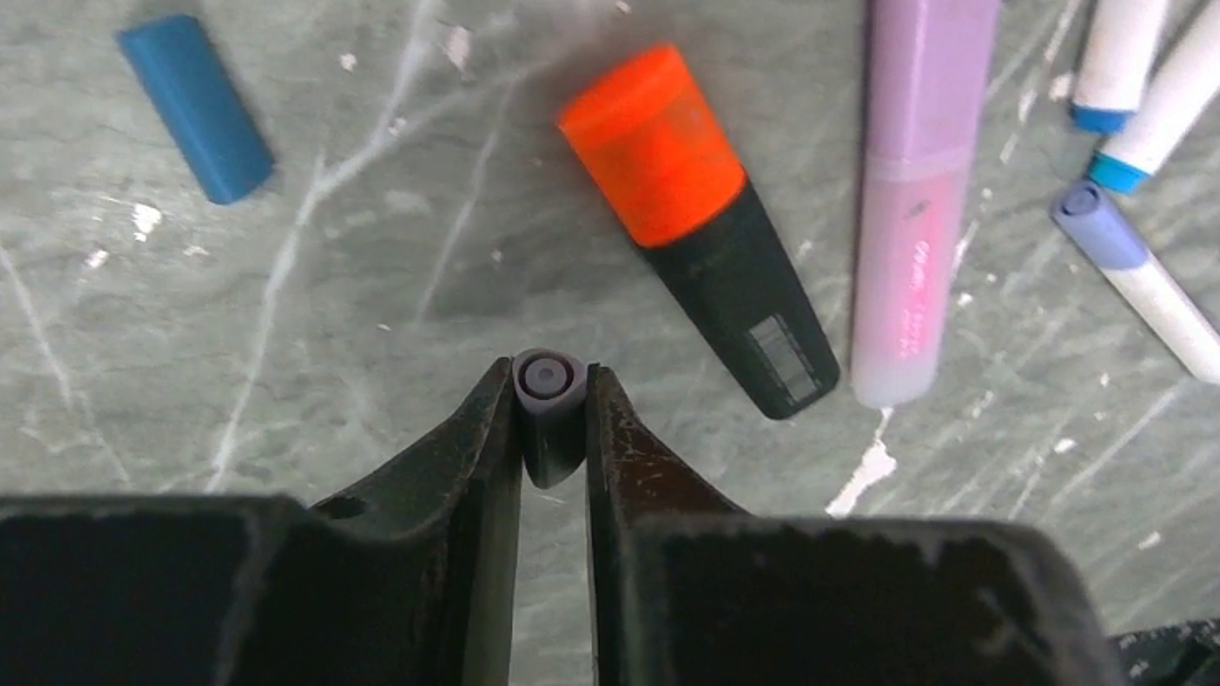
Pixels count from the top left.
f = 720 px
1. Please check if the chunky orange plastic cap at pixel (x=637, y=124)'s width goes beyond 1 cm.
Yes.
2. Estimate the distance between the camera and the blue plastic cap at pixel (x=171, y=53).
11.4 cm.
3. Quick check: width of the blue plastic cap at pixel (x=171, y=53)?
1.2 cm.
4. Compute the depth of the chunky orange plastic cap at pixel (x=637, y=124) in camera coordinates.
13.2 cm.
